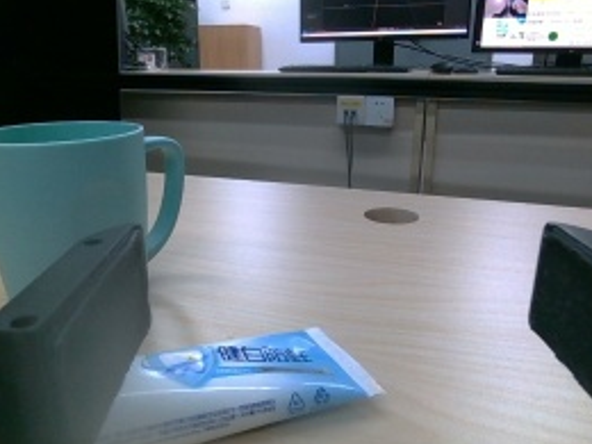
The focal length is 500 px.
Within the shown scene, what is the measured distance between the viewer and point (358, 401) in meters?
0.209

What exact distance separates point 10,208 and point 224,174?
1.465 m

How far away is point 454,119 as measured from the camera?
4.679 ft

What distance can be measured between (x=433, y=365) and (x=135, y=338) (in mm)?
173

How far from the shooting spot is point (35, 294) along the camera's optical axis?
0.233 feet

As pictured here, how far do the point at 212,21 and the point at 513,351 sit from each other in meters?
2.887

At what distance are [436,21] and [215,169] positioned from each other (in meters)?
0.899

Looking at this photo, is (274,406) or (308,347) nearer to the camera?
(274,406)

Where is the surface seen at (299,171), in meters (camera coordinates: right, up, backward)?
(0.012, 0.161, -1.595)

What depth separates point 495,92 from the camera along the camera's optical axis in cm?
111.2

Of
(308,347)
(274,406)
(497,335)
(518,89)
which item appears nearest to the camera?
(274,406)

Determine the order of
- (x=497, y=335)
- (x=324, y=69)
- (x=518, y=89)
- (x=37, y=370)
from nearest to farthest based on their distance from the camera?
1. (x=37, y=370)
2. (x=497, y=335)
3. (x=518, y=89)
4. (x=324, y=69)

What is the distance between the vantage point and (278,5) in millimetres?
2654

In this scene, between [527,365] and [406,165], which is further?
[406,165]

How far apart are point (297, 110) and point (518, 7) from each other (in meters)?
0.765

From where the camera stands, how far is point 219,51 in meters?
2.599

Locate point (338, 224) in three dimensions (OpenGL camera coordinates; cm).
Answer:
(3.7, -0.2, -43.1)

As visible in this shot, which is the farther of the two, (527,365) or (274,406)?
(527,365)

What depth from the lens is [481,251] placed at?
0.371m

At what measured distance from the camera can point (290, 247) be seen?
1.248 ft

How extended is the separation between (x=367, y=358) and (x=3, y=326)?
0.648 ft

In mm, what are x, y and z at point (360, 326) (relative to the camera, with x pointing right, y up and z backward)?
(35, -56, -267)

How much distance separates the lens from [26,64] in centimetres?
135.5
